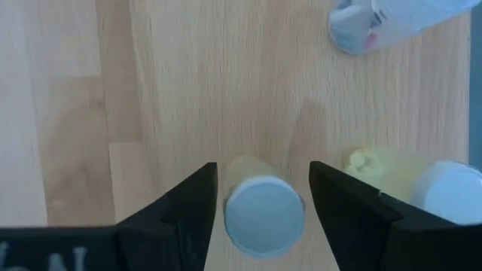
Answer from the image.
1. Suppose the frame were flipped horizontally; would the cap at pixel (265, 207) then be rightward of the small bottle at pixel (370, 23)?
yes
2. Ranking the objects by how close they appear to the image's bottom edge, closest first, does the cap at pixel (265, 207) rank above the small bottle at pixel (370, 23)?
yes
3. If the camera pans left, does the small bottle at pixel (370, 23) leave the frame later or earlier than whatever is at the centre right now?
earlier
